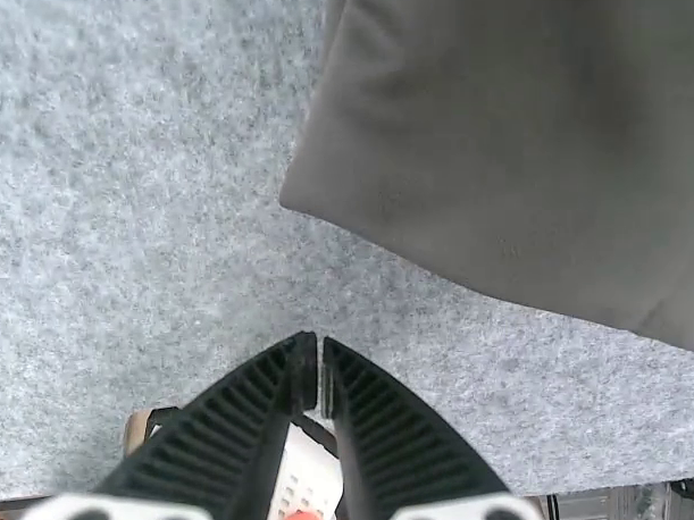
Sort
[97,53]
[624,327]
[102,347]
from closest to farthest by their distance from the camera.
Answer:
[97,53] < [624,327] < [102,347]

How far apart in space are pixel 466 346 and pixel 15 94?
20.7cm

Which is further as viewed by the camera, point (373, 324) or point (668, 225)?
point (373, 324)

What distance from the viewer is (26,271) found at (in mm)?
226

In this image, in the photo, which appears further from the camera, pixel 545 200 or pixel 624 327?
pixel 624 327

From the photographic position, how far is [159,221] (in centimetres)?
21.1

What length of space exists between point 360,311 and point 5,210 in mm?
153

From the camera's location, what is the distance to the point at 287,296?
22.4 cm

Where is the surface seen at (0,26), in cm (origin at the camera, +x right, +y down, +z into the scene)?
(-12.2, -8.2, 18.1)

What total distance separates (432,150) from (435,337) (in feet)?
0.284

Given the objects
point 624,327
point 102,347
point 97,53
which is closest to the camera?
point 97,53

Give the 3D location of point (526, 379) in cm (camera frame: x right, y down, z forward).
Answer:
(8.3, 5.6, 23.7)

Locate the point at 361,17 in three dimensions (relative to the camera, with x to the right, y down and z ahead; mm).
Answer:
(5, -81, 172)

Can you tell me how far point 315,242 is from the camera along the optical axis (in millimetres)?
211

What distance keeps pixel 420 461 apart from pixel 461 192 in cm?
12.3

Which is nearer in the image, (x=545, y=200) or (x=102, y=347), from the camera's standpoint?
(x=545, y=200)

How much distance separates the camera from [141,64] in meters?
0.184

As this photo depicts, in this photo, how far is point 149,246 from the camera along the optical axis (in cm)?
21.7

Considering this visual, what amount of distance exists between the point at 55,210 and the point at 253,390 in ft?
0.497

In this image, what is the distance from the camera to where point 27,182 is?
0.679 feet

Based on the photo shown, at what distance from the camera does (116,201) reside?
0.683 feet

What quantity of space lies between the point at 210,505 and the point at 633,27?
0.184m

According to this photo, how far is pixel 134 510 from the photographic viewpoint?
7.0 centimetres
